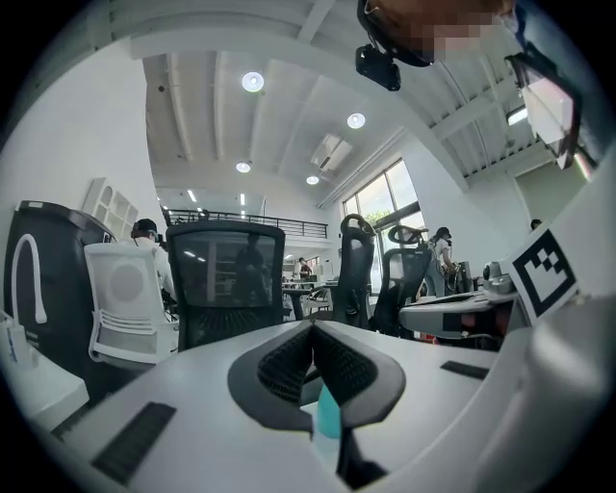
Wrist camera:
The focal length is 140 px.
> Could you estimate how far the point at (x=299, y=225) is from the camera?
around 6.08 meters
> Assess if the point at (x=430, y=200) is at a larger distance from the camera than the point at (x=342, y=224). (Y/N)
Y
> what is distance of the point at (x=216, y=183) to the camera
around 5.02 meters
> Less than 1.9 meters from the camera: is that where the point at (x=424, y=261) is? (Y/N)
Y
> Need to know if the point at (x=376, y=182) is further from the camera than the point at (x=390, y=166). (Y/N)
Y
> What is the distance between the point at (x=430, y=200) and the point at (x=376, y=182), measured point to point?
around 2.18 meters
